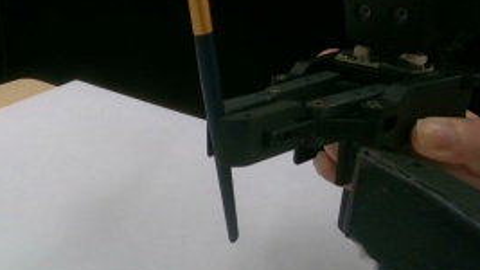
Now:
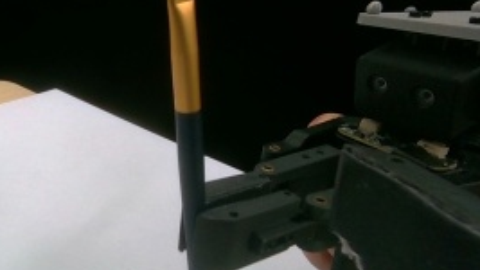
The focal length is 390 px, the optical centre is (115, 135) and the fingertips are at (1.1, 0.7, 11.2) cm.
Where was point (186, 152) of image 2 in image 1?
[204, 68]
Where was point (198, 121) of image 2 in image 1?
[212, 42]
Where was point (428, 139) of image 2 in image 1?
[409, 52]
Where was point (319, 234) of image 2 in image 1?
[319, 131]
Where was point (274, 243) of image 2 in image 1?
[282, 137]
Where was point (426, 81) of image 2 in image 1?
[400, 1]
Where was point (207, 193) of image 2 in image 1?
[225, 106]
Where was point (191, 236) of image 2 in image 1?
[216, 141]
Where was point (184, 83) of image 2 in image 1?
[197, 10]
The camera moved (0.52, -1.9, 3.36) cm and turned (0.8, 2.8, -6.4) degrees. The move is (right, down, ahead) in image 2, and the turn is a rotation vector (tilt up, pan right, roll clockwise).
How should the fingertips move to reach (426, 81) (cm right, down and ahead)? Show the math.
In image 1: (400, 1)
Lens distortion: small
Without the rotation = (400, 1) rotated by (-0.8, -2.8, 6.4) degrees = (383, 42)
Shift in x = 383 − 426 = -43 px
Pixels from centre = 383 − 115 = 268 px
Depth = (focal length × move right − pixels from centre × move ahead) ÷ shift = (390 × 0.52 − 268 × 3.36) ÷ (-43) = (202.8 − 900.48) ÷ (-43) = -697.68 ÷ (-43) = 16.2 cm
Right of the camera ≈ 13.1 cm
Down from the camera ≈ -2.3 cm
Offset = (right, down, depth) − fingertips = (13.1, -2.3, 16.2) − (1.1, 0.7, 11.2) = (12.0, -3.0, 5.0) cm
Between the fingers? no
